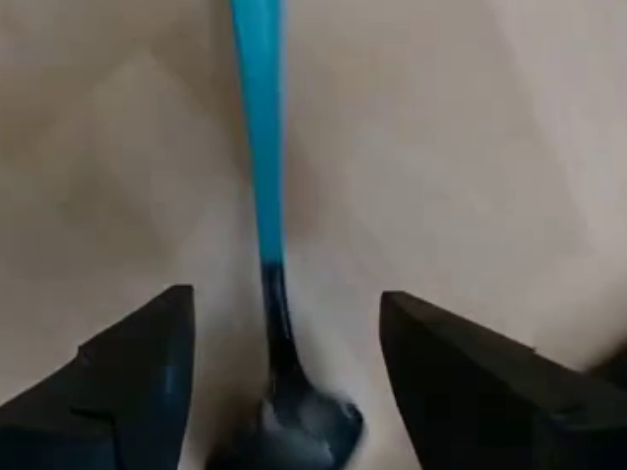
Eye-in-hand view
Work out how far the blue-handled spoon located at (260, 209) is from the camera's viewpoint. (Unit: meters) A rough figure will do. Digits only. 0.11
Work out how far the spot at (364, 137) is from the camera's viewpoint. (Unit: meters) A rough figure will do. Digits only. 0.12
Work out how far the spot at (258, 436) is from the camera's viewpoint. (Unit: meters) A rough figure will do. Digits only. 0.14
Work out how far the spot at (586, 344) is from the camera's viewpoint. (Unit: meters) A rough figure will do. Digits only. 0.17
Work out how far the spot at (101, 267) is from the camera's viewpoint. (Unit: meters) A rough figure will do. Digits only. 0.11
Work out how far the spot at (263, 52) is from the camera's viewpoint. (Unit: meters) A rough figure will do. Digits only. 0.10
